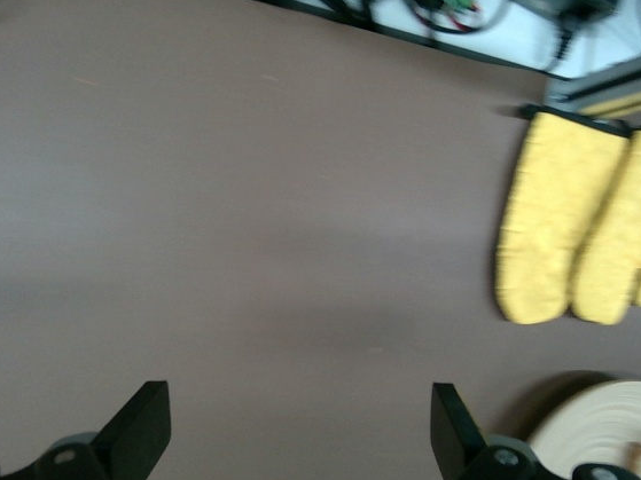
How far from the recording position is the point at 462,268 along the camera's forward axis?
469 millimetres

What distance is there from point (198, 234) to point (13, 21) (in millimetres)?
221

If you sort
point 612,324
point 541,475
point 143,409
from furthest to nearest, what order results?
point 612,324 > point 143,409 > point 541,475

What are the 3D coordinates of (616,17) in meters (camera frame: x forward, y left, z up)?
(0.499, -0.338, 0.255)

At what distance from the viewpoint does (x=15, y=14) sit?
0.355 meters

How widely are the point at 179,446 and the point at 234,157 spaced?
0.266 metres

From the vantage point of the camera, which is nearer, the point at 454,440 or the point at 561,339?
the point at 454,440

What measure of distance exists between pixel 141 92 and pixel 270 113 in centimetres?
11.1

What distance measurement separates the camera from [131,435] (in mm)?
123

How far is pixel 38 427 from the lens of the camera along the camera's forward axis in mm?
369

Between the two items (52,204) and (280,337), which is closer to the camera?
(52,204)

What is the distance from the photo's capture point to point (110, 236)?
1.244ft

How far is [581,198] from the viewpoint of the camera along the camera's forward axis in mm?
483

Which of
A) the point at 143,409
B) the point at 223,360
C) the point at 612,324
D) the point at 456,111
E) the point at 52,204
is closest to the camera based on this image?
the point at 143,409

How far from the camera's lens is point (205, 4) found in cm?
39.1

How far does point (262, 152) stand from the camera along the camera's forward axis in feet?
1.344

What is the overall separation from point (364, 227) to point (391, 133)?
9.8 centimetres

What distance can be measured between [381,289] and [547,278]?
0.188 m

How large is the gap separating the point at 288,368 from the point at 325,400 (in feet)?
0.166

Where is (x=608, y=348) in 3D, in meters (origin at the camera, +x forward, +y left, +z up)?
(0.525, -0.347, -0.131)

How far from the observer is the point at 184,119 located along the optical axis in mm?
391

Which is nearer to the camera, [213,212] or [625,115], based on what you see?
[213,212]

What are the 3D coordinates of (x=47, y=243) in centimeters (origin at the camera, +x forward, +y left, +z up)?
(36.7, 22.5, -0.3)
